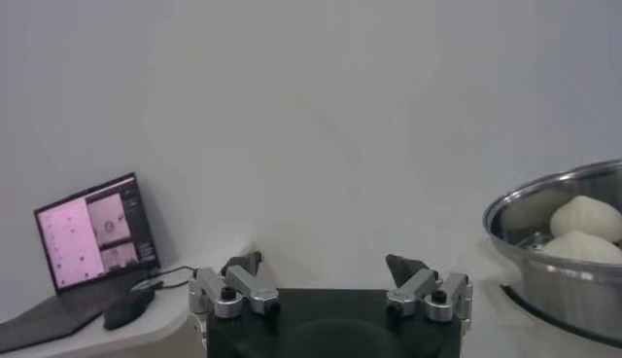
- How far apart, point to point, are the point at column 497, row 286 and the laptop @ column 93, row 233? Answer in a sentence.
- Going straight from the point at column 497, row 286 to the laptop @ column 93, row 233 covers 0.934 metres.
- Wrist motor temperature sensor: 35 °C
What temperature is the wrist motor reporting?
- The wrist motor is reporting 35 °C.
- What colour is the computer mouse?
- The computer mouse is black.
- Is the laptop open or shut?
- The laptop is open, with its screen lit up.
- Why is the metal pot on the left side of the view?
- It's actually on the right side.
